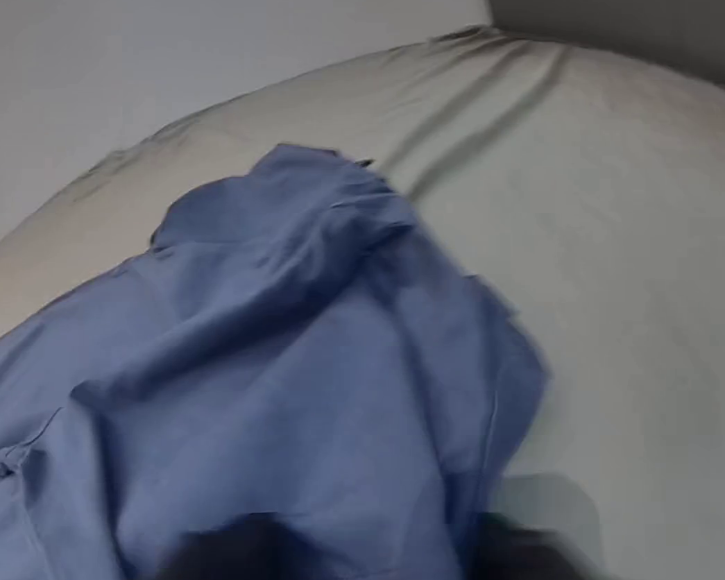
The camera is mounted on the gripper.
[request] Need depth of point (352, 409) from the camera.
A: 65 millimetres
B: 108 millimetres
C: 177 millimetres
[reply] C
[request] Of the two, point (413, 181) and point (42, 239), which is closest to the camera?
A: point (413, 181)
B: point (42, 239)
[reply] A
[request] I'd like the distance from the camera to point (121, 44).
A: 1903 millimetres
B: 899 millimetres
[reply] B
